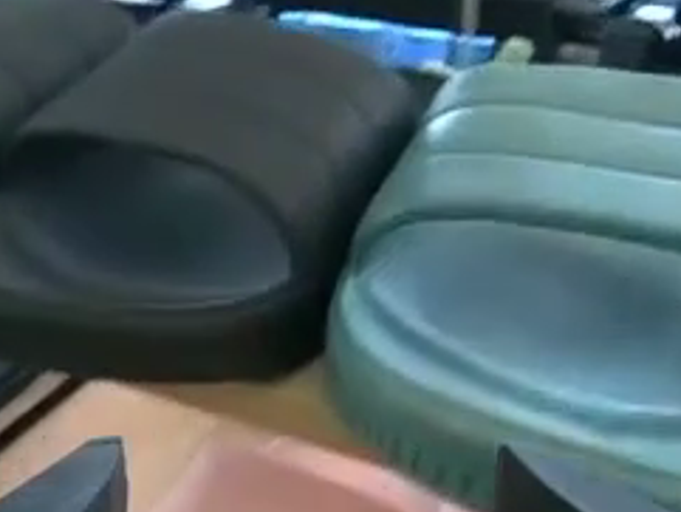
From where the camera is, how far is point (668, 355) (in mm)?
199

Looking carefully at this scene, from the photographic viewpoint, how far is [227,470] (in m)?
0.317

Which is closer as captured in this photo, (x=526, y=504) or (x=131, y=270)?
(x=526, y=504)

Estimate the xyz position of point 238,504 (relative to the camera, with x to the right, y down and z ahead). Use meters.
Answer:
(-0.035, 0.084, 0.302)

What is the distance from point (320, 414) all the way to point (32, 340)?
0.216ft

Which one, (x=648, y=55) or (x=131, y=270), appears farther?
(x=648, y=55)

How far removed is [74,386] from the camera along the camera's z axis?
46.7cm

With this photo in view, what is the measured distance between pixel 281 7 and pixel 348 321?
101.2cm

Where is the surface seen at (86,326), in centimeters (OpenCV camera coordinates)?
(-5.4, 1.5, 18.9)

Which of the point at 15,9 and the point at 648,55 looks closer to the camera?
the point at 15,9

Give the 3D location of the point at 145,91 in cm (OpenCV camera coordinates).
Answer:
(-5.0, -4.2, 23.3)

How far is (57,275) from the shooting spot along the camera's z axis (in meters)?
0.201

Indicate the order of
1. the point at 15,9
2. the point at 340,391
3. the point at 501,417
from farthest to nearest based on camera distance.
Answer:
1. the point at 15,9
2. the point at 340,391
3. the point at 501,417

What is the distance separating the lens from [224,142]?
21.8 centimetres

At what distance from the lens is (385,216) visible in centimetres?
20.7

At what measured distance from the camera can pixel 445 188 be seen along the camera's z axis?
0.676ft

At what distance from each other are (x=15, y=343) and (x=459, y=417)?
95 mm

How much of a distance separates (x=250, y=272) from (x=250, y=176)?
0.022m

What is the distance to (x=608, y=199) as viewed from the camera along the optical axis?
0.649ft

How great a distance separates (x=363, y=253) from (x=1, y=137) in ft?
0.350

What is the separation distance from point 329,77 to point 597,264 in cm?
8.6

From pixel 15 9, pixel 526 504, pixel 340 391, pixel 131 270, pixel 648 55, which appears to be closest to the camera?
pixel 526 504

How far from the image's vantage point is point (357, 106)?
0.240m
